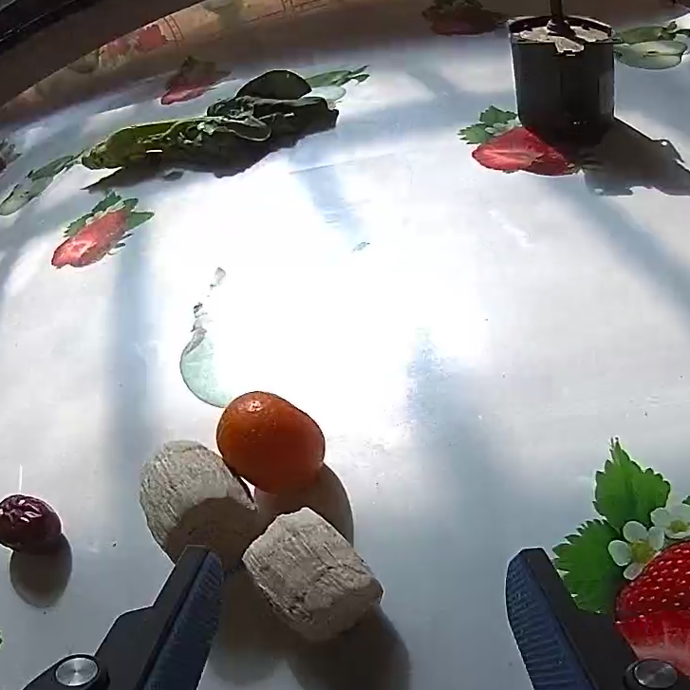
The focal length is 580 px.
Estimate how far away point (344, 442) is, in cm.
19.1
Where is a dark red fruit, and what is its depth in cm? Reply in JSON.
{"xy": [25, 522], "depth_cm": 17.9}
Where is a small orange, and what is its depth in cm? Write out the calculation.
Position in the image: (267, 440)
Opposite edges: (223, 411), (317, 474)
Apparent span = sqrt((317 - 223)**2 + (474 - 411)**2) = 113 px
True span ~ 3.4 cm
Depth = focal length * true span / apparent span = 580 * 3.4 / 113 = 17.5 cm
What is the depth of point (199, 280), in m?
0.270
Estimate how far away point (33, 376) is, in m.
0.257
